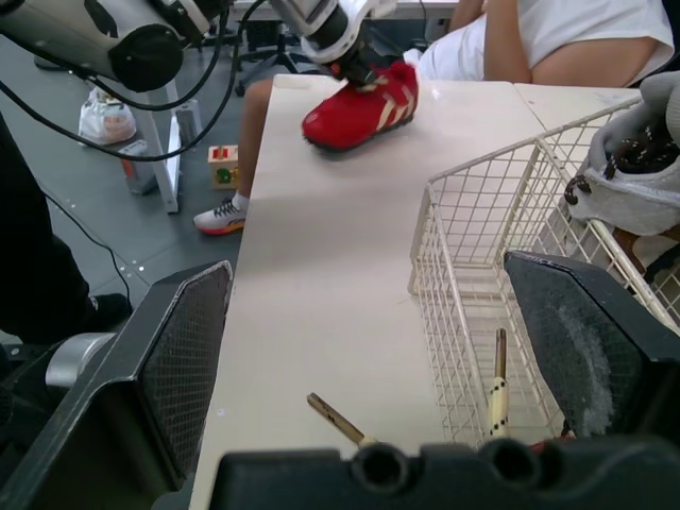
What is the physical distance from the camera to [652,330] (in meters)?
0.063

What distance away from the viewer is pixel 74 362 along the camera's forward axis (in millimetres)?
368

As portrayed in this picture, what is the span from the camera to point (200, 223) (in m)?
1.387

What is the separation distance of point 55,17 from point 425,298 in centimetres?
33.7

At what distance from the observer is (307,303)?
1.142 ft

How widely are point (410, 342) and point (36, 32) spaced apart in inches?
13.66

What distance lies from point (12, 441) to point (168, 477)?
372 mm

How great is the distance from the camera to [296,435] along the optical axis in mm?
269

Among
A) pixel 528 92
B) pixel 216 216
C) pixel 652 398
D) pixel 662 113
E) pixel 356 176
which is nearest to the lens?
pixel 652 398

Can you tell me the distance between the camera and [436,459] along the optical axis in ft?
0.159

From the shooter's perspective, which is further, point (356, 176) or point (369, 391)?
point (356, 176)

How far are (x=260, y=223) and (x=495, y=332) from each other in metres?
0.242

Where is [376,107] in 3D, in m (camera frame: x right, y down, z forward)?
(0.037, -0.172, 0.478)

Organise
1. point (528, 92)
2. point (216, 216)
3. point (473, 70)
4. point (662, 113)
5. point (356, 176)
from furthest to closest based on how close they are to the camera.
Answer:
point (216, 216), point (473, 70), point (528, 92), point (356, 176), point (662, 113)

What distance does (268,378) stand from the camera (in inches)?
11.71

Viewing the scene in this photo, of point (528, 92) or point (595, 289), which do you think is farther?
point (528, 92)

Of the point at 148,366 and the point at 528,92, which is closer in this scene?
the point at 148,366

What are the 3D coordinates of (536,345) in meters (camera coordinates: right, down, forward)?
(0.041, 0.019, 0.089)

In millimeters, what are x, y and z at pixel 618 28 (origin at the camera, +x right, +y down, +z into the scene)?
(517, -432, 776)

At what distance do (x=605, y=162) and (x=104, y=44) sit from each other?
339mm

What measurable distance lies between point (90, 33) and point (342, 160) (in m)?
0.281

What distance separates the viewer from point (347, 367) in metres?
0.307

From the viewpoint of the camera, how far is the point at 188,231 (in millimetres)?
1428
